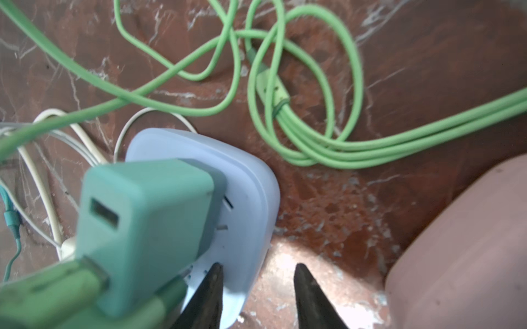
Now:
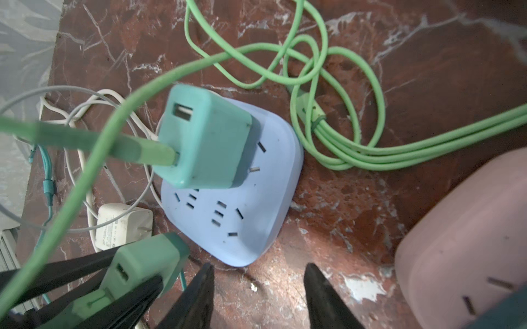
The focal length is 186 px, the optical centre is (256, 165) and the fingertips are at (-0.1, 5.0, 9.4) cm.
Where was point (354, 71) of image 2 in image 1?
[329, 62]
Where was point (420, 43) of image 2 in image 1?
[407, 20]
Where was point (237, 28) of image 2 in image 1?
[185, 18]
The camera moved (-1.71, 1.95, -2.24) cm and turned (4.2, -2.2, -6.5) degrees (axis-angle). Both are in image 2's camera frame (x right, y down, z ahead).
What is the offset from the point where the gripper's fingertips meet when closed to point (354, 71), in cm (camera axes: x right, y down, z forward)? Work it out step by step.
In image 1: (329, 62)
Lens distortion: small
Without the rotation = (329, 62) rotated by (-4.2, 2.2, 6.5) degrees = (345, 87)
Disparity in y = 87 - 71 = 16 px
Pixels from centre = 87 - 165 = -78 px
Depth = (focal length * move down - pixels from centre * move ahead) / disparity = (186 * 1.95 - (-78) * (-2.24)) / 16 = (362.7 - 174.72) / 16 = 187.98 / 16 = 11.7 cm
Right of the camera: about 6.1 cm
Down from the camera: about -5.6 cm
Offset = (right, down, depth) - fingertips = (6.1, -5.6, 11.7) - (-0.1, 5.0, 9.4) = (6.2, -10.6, 2.3) cm
Between the fingers? no
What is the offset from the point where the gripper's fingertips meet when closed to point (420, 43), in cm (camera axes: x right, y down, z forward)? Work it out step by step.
In image 1: (407, 20)
Lens distortion: small
Without the rotation = (407, 20) rotated by (-4.2, 2.2, 6.5) degrees = (426, 54)
Disparity in y = 54 - 43 = 11 px
Pixels from centre = 54 - 165 = -111 px
Depth = (focal length * move down - pixels from centre * move ahead) / disparity = (186 * 1.95 - (-111) * (-2.24)) / 11 = (362.7 - 248.64) / 11 = 114.06 / 11 = 10.4 cm
Right of the camera: about 9.2 cm
Down from the camera: about -6.4 cm
Offset = (right, down, depth) - fingertips = (9.2, -6.4, 10.4) - (-0.1, 5.0, 9.4) = (9.3, -11.4, 1.0) cm
Between the fingers? no
